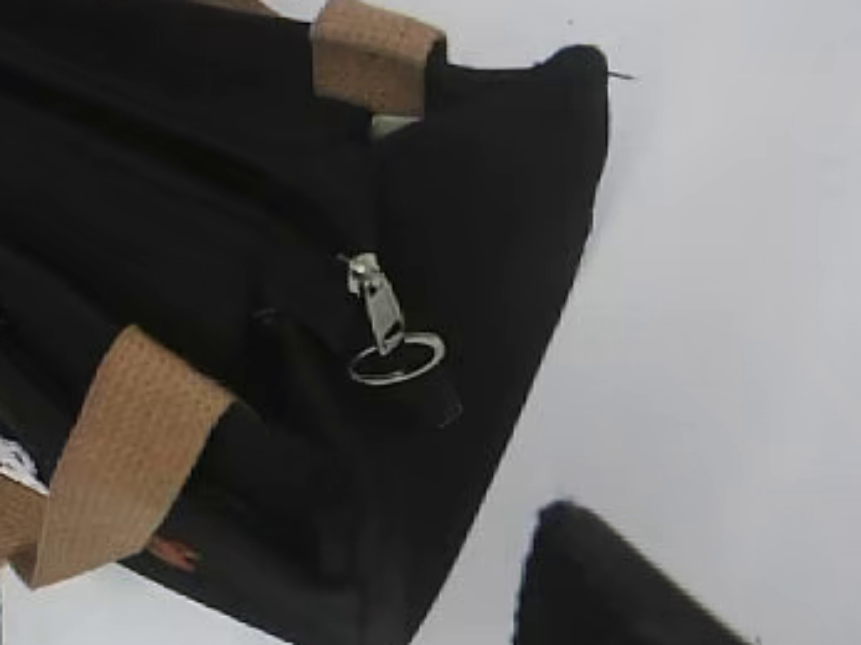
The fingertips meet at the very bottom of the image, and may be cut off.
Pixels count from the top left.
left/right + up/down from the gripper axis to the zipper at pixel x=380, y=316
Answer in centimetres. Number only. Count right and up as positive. 2.8, -2.4
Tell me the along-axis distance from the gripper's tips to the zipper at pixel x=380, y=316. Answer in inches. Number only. 5.4
